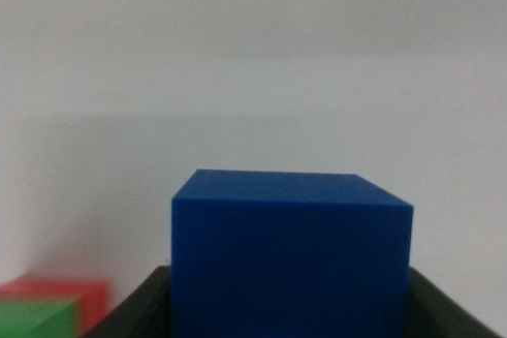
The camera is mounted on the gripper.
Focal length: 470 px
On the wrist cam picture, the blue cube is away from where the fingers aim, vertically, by 25 mm up.
